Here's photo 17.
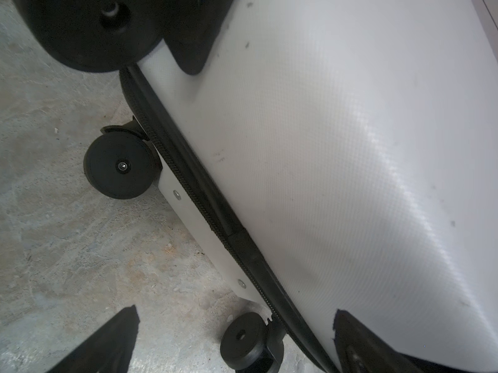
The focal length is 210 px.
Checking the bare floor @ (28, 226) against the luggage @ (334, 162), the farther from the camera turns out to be the bare floor.
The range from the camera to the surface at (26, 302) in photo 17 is 0.16 m.
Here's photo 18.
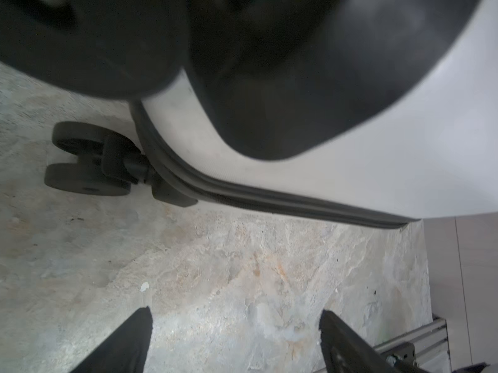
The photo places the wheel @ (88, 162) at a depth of 0.15 m.
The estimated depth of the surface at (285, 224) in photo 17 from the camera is 0.10 m.
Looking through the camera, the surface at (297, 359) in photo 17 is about 0.29 m away.
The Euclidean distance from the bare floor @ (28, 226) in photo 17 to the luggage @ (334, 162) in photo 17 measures 0.25 m.
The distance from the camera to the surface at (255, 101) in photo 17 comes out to 0.08 m.
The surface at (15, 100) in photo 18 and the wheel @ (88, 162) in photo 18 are 0.09 m apart.
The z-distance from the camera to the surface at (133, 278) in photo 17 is 0.21 m.
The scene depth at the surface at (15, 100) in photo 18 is 0.16 m.
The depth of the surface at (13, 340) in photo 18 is 0.14 m.
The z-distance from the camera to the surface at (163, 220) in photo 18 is 0.22 m.
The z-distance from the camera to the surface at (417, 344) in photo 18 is 0.50 m.
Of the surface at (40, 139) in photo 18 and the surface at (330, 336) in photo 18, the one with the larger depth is the surface at (40, 139) in photo 18.
